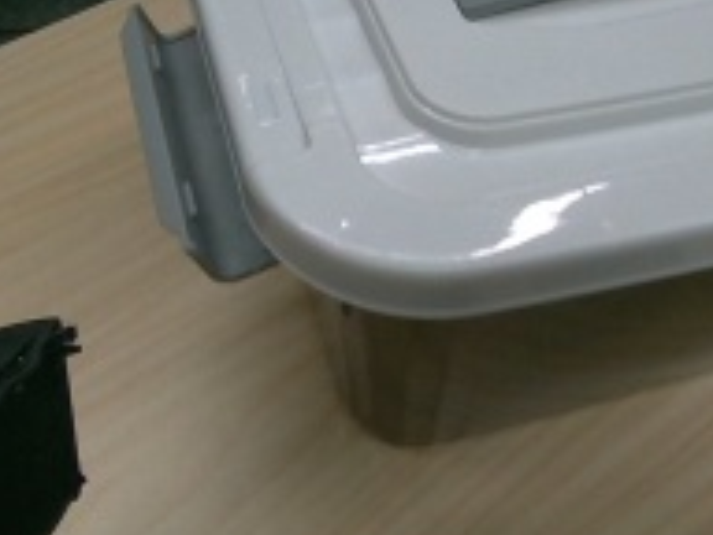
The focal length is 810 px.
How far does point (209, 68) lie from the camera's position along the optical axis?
0.611 feet

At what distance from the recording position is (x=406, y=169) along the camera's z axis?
0.538 ft

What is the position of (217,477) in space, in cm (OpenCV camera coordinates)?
(-4.6, 7.0, 26.3)

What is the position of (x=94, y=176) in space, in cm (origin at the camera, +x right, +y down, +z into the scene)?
(-10.9, -3.8, 33.8)

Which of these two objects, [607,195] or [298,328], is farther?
[298,328]

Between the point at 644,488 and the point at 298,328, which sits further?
the point at 298,328

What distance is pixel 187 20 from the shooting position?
0.40 metres

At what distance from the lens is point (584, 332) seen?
0.688ft

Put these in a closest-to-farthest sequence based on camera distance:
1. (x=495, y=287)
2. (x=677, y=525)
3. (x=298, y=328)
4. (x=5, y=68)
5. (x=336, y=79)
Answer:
(x=495, y=287) → (x=336, y=79) → (x=677, y=525) → (x=298, y=328) → (x=5, y=68)

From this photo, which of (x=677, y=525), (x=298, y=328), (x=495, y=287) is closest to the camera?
(x=495, y=287)

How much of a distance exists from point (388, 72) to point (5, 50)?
275 mm

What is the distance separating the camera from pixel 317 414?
27.6 centimetres

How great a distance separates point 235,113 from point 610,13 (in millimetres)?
90

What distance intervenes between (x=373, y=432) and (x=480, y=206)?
131 mm

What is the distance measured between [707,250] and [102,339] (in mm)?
212

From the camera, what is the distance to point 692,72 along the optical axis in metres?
0.17

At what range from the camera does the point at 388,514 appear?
0.26 metres

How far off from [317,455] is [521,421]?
0.229ft

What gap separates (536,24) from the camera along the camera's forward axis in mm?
187

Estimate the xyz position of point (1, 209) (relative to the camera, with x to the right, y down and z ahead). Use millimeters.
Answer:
(-144, -23, 328)

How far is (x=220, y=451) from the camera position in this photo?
26.8 cm

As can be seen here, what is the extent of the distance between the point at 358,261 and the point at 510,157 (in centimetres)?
4.1

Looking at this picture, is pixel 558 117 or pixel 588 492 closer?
pixel 558 117
